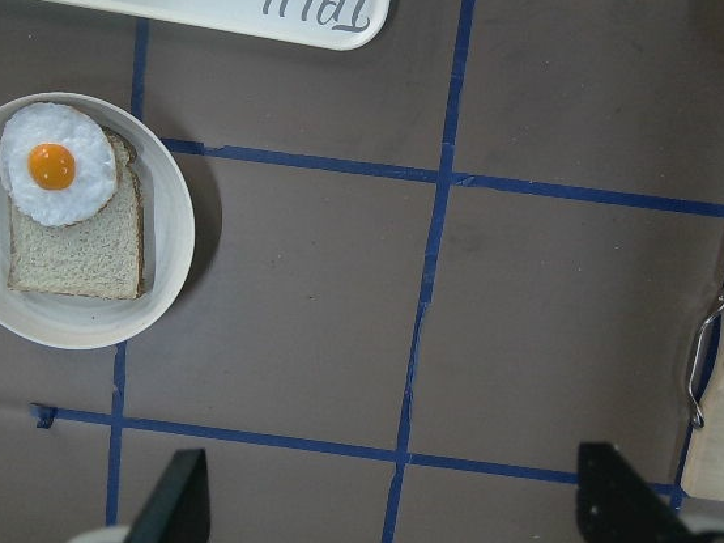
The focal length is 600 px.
> Sharing only one half of the picture, right or left, which half would mostly show the plate at x=58, y=321?
left
> Where would the plate at x=58, y=321 land, bottom or top, once the image is given a quarter-turn counterclockwise?
bottom
> If someone wants the gripper to back off from the fried egg at x=58, y=173, which way, left or right, should they move it in the camera's view?
right
> From the camera's view, is it false that the fried egg at x=58, y=173 is to the right of the gripper?
yes
